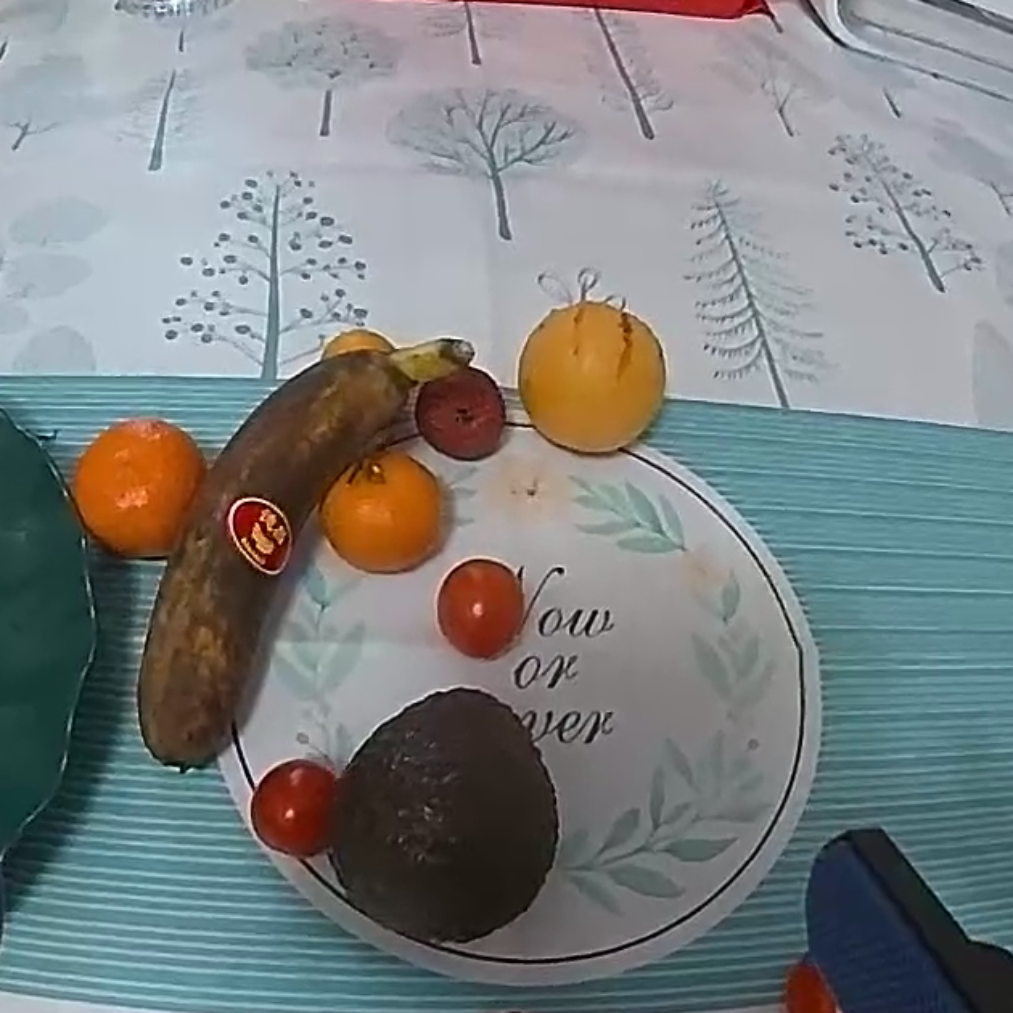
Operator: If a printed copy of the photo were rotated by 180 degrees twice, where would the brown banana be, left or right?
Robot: Left
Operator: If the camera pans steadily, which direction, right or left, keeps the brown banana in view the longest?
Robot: Left
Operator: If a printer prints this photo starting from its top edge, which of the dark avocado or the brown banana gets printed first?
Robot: The brown banana
